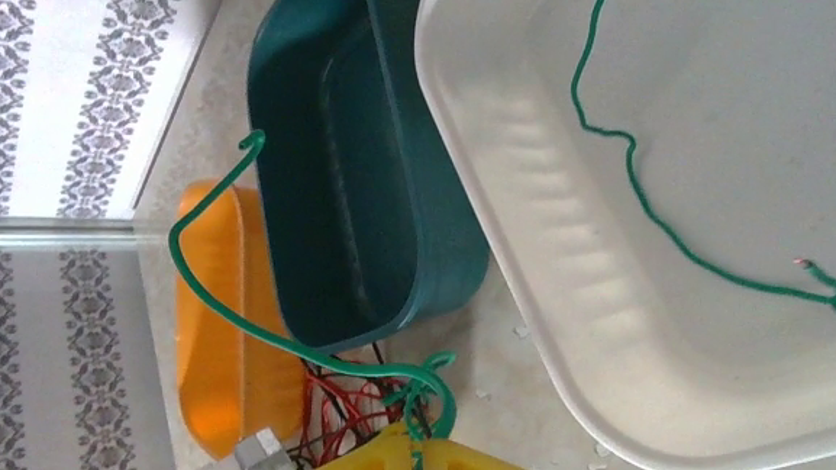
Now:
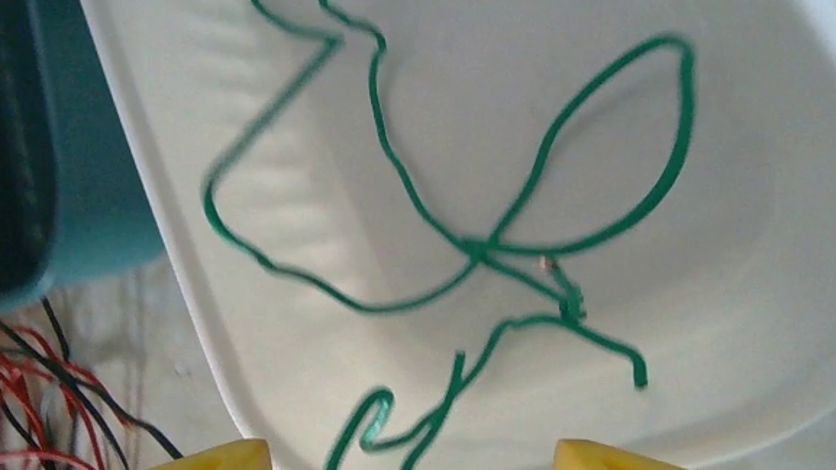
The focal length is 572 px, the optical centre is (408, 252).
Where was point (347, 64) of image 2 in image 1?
[620, 144]
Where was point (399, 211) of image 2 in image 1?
[673, 252]
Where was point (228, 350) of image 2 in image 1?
[557, 353]
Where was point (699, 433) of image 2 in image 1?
out of view
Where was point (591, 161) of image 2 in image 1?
out of view
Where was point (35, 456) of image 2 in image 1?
hidden
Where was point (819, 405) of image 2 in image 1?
out of view
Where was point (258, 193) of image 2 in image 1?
[560, 245]
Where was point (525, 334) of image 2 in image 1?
[800, 344]
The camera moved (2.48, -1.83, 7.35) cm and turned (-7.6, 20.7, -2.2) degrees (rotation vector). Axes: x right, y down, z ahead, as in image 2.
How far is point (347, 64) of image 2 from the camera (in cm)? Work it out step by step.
Same point in image 1: (620, 144)
Lens distortion: small
With the camera's turn undone = (620, 144) rotated by (7.6, -20.7, 2.2) degrees = (413, 76)
Disparity in x = 413 - 347 = 66 px
Pixels from centre = 413 - 408 = 5 px
Depth = (focal length · move right - pixels from centre · move ahead) / disparity = (572 · 2.48 - 5 · 7.35) / 66 = (1418.56 - 36.75) / 66 = 1381.81 / 66 = 20.9 cm
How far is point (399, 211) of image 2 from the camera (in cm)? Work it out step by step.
Same point in image 1: (673, 252)
Lens distortion: small
With the camera's turn undone = (673, 252) rotated by (7.6, -20.7, 2.2) degrees = (452, 184)
Disparity in x = 452 - 399 = 53 px
Pixels from centre = 452 - 408 = 44 px
Depth = (focal length · move right - pixels from centre · move ahead) / disparity = (572 · 2.48 - 44 · 7.35) / 53 = (1418.56 - 323.4) / 53 = 1095.16 / 53 = 20.7 cm
